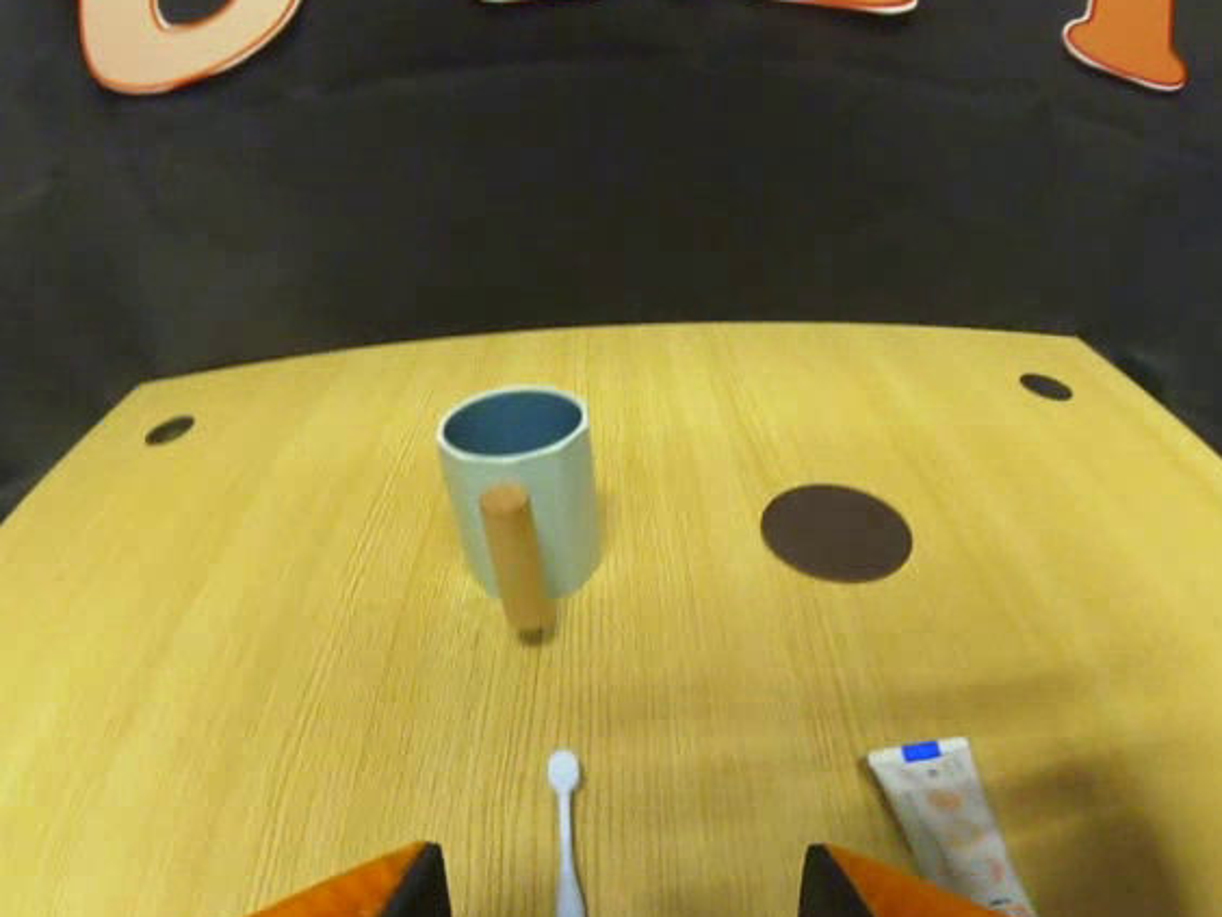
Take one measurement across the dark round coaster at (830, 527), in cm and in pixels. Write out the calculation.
Physical span: about 9.5 cm
Edges: (761, 518), (910, 548)
Span in pixels = sqrt((910 - 761)^2 + (548 - 518)^2) = 152 px
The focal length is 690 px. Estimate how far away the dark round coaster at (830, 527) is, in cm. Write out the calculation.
Depth = focal length * physical span / span in pixels = 690 * 9.5 / 152 = 43.1 cm
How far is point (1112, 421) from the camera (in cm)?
51.8
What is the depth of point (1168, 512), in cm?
41.3
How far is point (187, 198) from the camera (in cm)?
48.1
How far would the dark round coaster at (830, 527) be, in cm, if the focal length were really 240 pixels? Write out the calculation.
Depth = focal length * physical span / span in pixels = 240 * 9.5 / 152 = 15.0 cm
